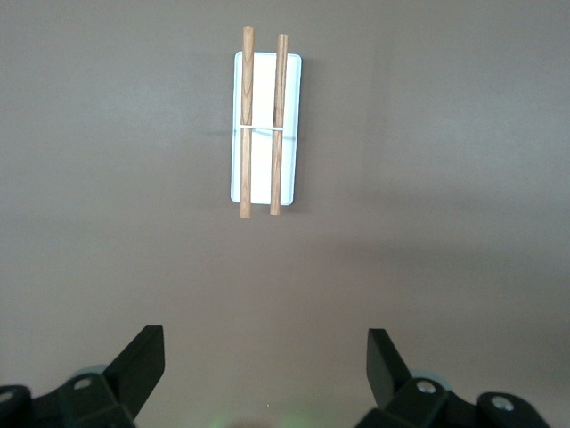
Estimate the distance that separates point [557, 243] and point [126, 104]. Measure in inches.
Close to 30.5in.
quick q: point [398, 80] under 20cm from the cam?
no
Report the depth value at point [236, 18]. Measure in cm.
Its depth is about 53.8cm.
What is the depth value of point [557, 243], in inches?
Close to 23.5in.
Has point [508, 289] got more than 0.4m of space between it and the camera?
yes
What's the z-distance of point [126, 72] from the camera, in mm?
556mm.
